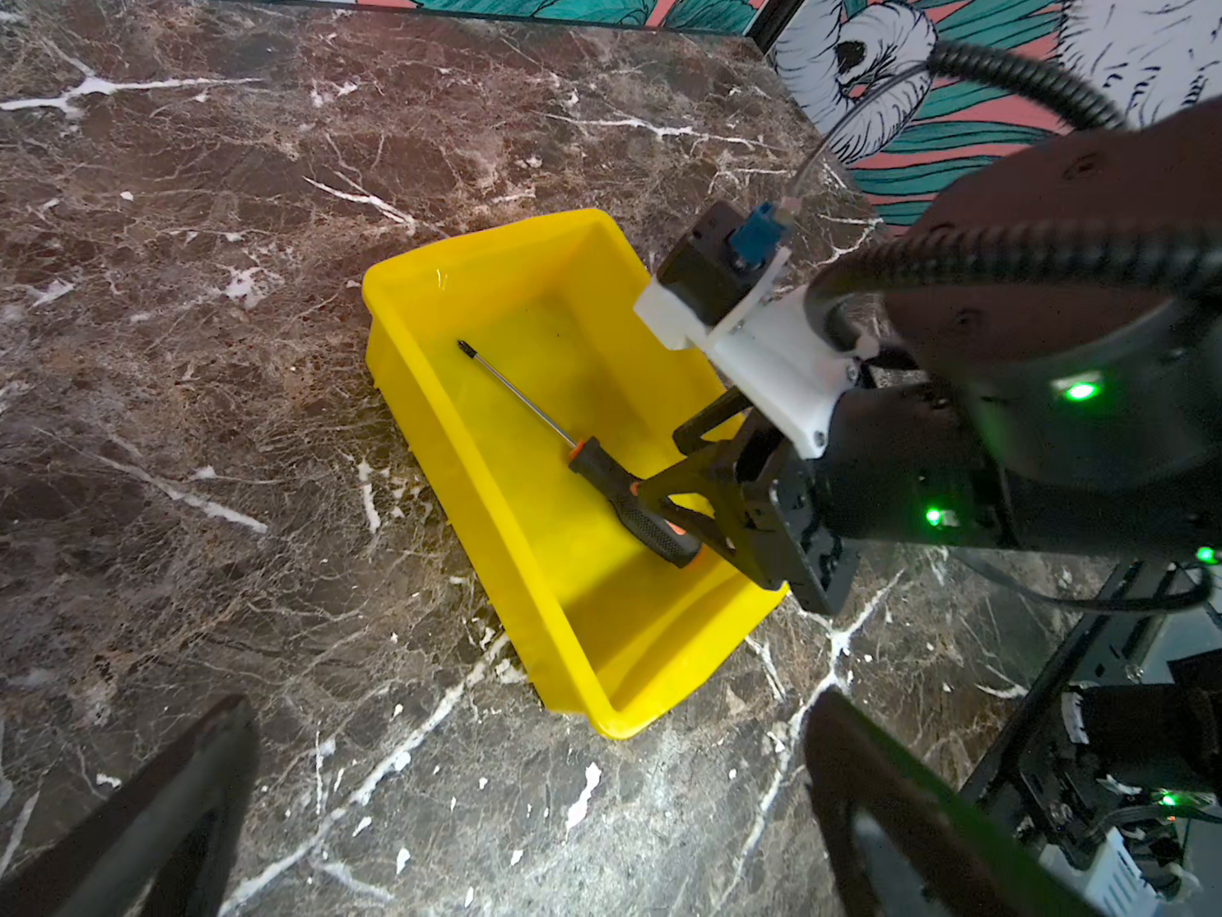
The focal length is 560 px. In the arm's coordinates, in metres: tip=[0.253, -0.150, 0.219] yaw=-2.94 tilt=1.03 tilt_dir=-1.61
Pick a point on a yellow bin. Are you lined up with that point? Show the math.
Yellow bin: pixel (623, 630)
Going straight down, the gripper lands at: (366, 741)
Error right in the picture ≈ 0.138 m
Error up in the picture ≈ 0.050 m
Picture right, in the arm's axes = (cos(yaw), sin(yaw)) = (cos(-2.94), sin(-2.94)) = (-0.980, -0.200)
Picture up, in the arm's axes = (-sin(yaw), cos(yaw)) = (0.200, -0.980)
Move = error right × picture right + error up × picture up = 0.138 × (-0.980, -0.200) + 0.050 × (0.200, -0.980) = (-0.125, -0.077) m
Target = tip + move = (0.253, -0.150) + (-0.125, -0.077) = (0.128, -0.227) m
Distance to move = √((-0.125)² + (-0.077)²) = 0.147 m
Lined up (within 0.02 m)? 0.147 ≥ 0.02, so no
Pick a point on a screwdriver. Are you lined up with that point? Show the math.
Screwdriver: pixel (590, 458)
Going straight down, the gripper lands at: (366, 741)
Error right in the picture ≈ 0.111 m
Error up in the picture ≈ 0.141 m
Picture right, in the arm's axes = (cos(yaw), sin(yaw)) = (cos(-2.94), sin(-2.94)) = (-0.980, -0.200)
Picture up, in the arm's axes = (-sin(yaw), cos(yaw)) = (0.200, -0.980)
Move = error right × picture right + error up × picture up = 0.111 × (-0.980, -0.200) + 0.141 × (0.200, -0.980) = (-0.081, -0.160) m
Target = tip + move = (0.253, -0.150) + (-0.081, -0.160) = (0.172, -0.310) m
Distance to move = √((-0.081)² + (-0.160)²) = 0.179 m
Lined up (within 0.02 m)? 0.179 ≥ 0.02, so no
